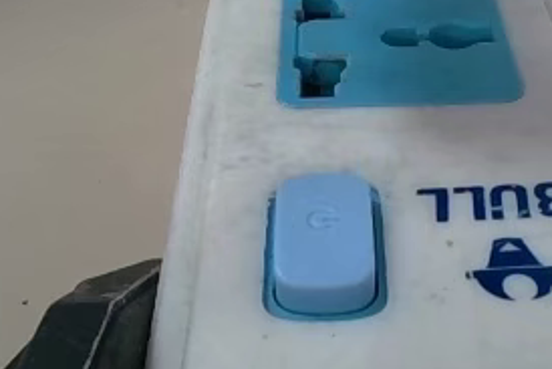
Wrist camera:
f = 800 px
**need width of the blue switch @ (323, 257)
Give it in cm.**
1.1

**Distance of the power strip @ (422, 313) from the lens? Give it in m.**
0.078

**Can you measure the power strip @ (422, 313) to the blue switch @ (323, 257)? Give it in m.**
0.011

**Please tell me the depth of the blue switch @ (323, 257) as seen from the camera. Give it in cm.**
7.9

